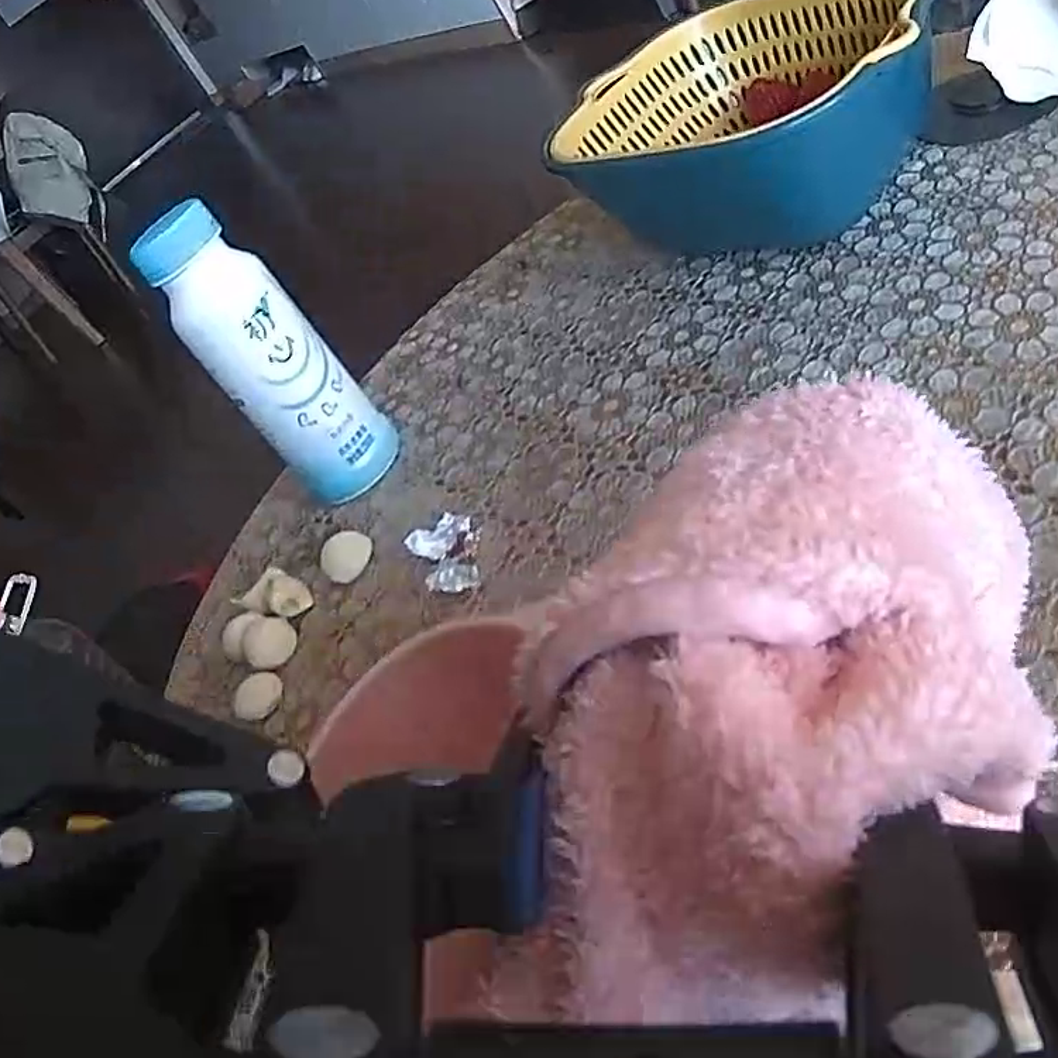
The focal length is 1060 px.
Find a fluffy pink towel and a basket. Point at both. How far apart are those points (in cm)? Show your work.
Fluffy pink towel: pixel (787, 655), depth: about 9.8 cm
Basket: pixel (741, 177), depth: about 40.8 cm
Gap across the image: about 14.2 cm
Depth gap = 40.8 - 9.8 = 31.0 cm
Straight-line distance = sqrt(gap across the image^2 + depth gap^2) = sqrt(14.2^2 + 31.0^2) = 34.1 cm
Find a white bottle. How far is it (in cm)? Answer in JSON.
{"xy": [239, 323], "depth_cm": 42.8}
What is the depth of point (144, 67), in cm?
414.7
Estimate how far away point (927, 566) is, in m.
0.103
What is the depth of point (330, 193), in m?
2.742
